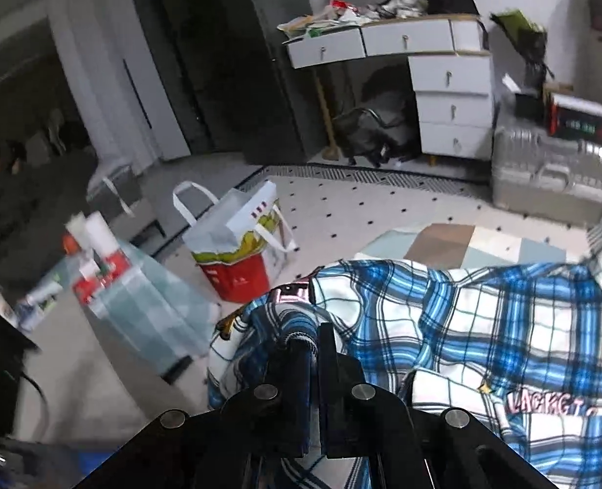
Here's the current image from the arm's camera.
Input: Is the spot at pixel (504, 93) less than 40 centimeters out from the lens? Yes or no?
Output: no
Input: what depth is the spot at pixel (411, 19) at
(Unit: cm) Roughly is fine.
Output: Depth: 86 centimeters.
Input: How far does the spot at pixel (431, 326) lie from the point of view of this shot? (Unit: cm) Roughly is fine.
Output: The camera is 22 centimeters from the spot at pixel (431, 326).
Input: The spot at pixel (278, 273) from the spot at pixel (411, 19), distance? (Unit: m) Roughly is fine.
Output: Roughly 1.08 meters.
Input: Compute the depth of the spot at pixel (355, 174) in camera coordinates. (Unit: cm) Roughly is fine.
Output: I'd say 141 centimeters.
